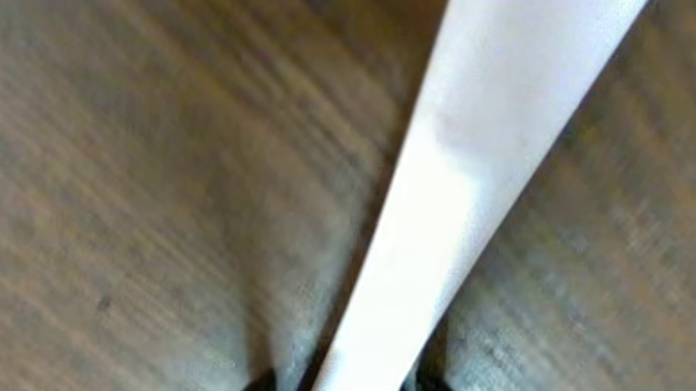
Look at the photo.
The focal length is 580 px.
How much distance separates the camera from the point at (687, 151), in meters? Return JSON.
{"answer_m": 0.064}
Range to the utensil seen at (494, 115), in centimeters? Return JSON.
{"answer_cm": 6.1}
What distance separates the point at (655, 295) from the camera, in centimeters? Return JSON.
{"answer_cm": 7.3}
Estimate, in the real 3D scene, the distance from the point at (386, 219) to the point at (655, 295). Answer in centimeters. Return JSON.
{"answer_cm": 3.6}
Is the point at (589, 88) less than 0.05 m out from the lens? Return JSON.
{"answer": false}
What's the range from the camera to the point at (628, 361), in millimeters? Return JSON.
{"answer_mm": 78}
